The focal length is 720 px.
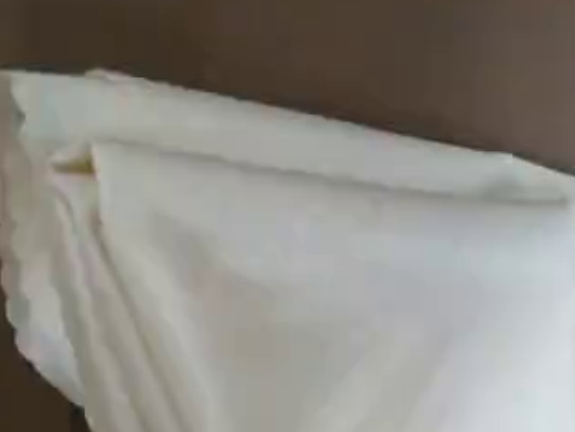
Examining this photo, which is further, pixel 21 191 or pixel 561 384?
pixel 561 384

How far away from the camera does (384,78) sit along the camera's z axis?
22.1 centimetres

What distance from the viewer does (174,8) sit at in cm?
19.3

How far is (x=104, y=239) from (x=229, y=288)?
3.4cm

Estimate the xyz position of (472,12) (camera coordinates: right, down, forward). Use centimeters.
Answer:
(5.6, -6.2, 23.2)

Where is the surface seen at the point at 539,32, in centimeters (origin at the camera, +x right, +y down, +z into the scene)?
(8.1, -5.8, 24.3)

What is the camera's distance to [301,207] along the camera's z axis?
0.180 metres

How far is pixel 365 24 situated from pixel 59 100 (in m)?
0.096

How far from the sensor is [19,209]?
0.530ft

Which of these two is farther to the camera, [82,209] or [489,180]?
[489,180]

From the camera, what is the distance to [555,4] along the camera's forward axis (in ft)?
0.804

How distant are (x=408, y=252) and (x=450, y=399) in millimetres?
51

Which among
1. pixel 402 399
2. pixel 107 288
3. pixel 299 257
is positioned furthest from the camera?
pixel 402 399

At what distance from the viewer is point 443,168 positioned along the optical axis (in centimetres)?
21.9

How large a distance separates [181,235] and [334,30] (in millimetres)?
84

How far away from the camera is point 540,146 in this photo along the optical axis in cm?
24.8

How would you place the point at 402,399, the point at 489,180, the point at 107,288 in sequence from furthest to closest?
1. the point at 489,180
2. the point at 402,399
3. the point at 107,288

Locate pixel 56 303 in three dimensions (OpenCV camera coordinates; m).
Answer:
(-0.052, 0.020, 0.157)

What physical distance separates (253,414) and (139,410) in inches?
2.04

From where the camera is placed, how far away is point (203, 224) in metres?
0.167

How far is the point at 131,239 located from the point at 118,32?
6.2cm

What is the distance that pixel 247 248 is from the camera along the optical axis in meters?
0.173

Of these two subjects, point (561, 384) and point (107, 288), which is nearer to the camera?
point (107, 288)
